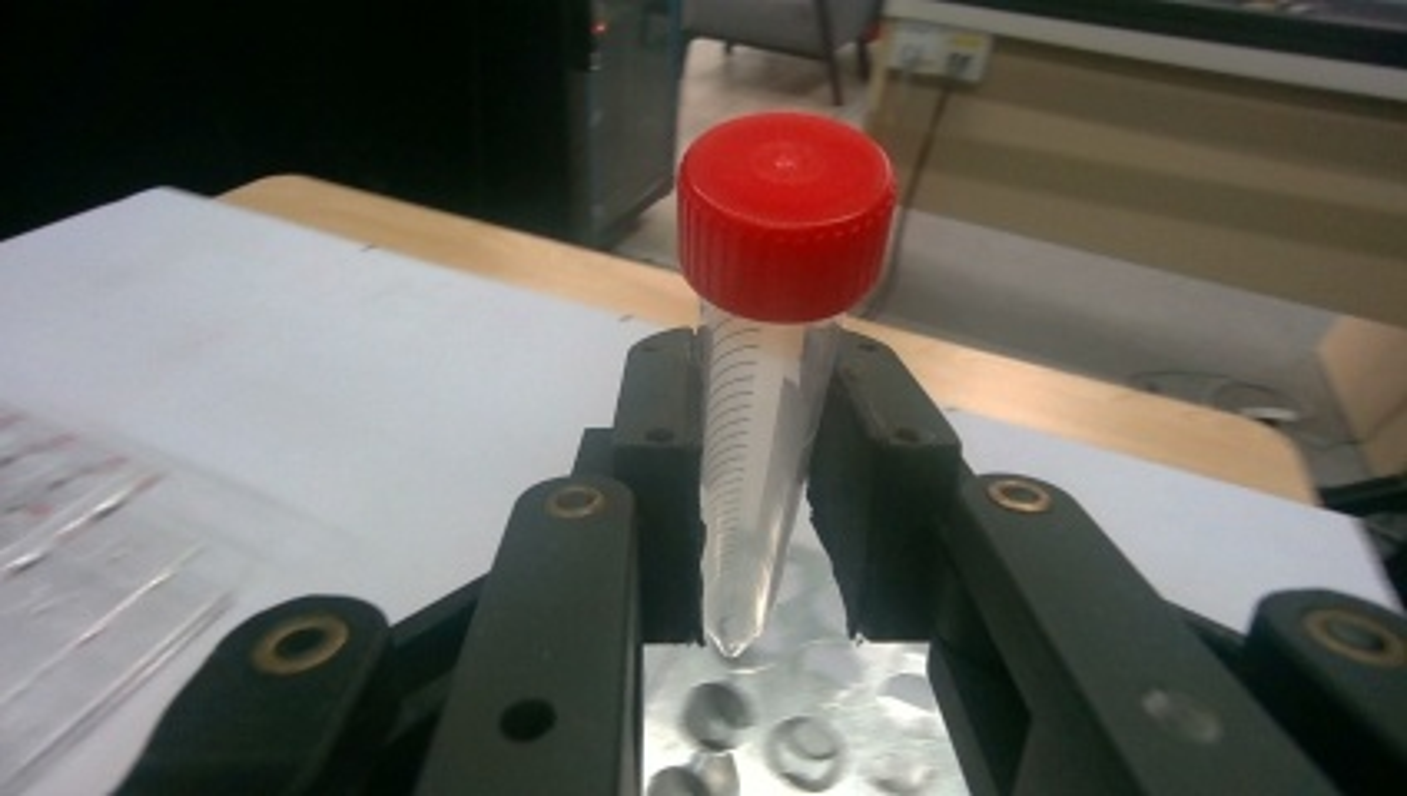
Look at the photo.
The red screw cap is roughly 1.9cm across.
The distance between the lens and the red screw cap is 6.3cm.
